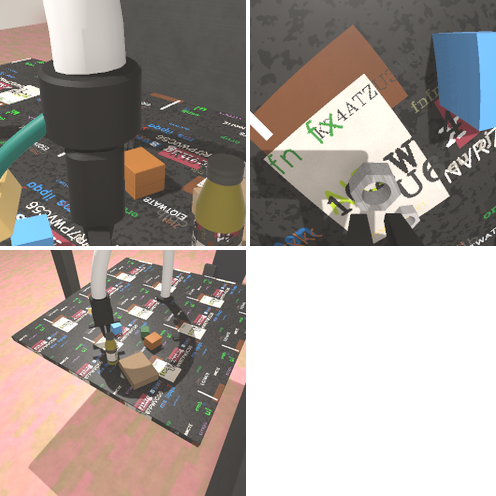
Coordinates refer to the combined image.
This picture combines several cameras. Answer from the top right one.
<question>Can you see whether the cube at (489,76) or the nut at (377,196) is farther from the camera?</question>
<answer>nut</answer>
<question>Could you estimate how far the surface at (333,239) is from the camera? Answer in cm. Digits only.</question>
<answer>14.5</answer>
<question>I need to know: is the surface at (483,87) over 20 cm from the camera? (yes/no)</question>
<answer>No</answer>
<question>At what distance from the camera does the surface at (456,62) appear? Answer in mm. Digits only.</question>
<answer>93</answer>
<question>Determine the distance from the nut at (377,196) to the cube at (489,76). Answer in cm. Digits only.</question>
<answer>9.2</answer>
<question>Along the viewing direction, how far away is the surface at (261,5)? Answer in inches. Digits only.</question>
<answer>3.4</answer>
